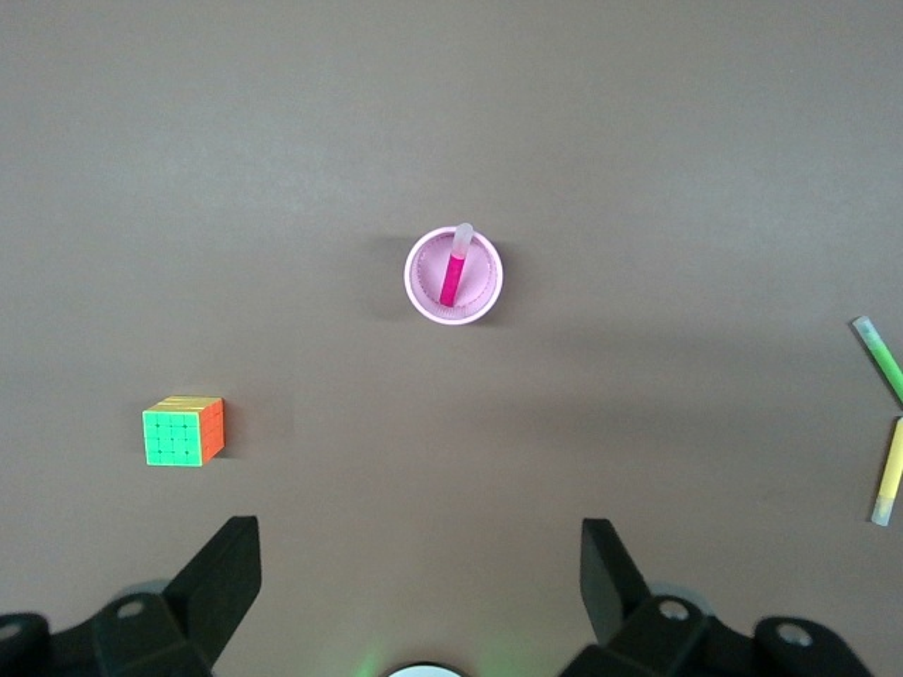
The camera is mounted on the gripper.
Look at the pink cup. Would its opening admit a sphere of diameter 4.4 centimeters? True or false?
true
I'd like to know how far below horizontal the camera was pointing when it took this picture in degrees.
81 deg
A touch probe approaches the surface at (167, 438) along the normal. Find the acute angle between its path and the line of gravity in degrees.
1 deg
